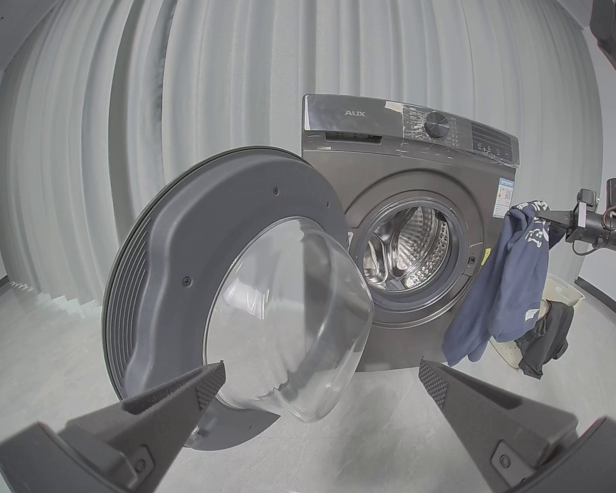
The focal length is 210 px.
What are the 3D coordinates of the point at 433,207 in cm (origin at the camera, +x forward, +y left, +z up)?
(46.5, -31.4, 10.2)

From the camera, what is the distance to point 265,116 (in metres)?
0.826

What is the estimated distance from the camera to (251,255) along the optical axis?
214 mm

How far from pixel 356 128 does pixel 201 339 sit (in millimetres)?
462

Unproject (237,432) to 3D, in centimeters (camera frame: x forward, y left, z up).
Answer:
(21.8, 10.5, -26.2)

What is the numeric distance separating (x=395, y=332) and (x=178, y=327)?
63.9 centimetres

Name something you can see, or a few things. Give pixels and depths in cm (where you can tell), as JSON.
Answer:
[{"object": "dark garment", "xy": [544, 337]}, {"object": "open door", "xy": [240, 291], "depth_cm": 19.9}]

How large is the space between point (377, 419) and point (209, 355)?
0.641 m

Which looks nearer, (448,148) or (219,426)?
(219,426)

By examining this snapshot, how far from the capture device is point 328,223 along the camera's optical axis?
0.357m

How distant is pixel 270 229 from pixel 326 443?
63.9 centimetres

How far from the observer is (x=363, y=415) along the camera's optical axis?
1.735 ft

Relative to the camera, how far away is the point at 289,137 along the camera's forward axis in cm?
86.5

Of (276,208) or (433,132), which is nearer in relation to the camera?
(276,208)

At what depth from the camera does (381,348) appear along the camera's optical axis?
2.073 ft

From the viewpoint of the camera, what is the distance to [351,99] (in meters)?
0.394

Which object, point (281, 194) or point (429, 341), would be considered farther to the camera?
point (429, 341)

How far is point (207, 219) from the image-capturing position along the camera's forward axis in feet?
0.541
